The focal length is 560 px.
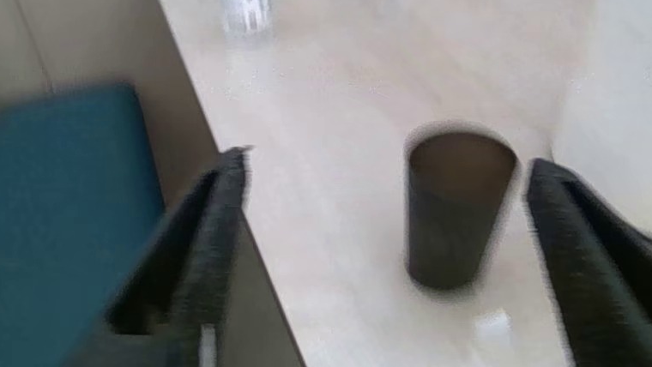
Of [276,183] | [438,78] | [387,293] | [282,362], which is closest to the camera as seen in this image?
[387,293]

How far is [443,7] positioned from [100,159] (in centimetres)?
72.4

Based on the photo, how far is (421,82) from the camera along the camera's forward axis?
720mm

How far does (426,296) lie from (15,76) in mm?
1305

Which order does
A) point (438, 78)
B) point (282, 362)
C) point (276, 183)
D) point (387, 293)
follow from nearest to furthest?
point (387, 293) < point (276, 183) < point (438, 78) < point (282, 362)

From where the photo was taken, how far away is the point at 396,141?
61.6 centimetres

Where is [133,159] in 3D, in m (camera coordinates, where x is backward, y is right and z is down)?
(-1.145, -0.387, -0.048)

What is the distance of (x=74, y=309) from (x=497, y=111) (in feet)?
2.162

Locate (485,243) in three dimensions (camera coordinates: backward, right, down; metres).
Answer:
(-0.402, 0.114, 0.043)

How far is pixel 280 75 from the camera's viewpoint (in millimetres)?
736

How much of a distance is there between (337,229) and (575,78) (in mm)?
254

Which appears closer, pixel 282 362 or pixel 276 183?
pixel 276 183

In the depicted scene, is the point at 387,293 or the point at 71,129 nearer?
the point at 387,293

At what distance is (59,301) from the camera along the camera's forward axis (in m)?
0.855

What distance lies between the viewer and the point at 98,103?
1.317m

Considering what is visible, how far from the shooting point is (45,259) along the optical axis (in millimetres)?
928

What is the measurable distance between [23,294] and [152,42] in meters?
0.795

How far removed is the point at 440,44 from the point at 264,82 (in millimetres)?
261

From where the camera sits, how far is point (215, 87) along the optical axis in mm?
717

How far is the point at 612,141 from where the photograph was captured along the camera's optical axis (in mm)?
465

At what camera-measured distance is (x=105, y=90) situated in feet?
4.471

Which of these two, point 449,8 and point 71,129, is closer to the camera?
point 449,8

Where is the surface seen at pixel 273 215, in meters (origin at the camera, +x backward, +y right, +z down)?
(-0.520, -0.048, 0.030)
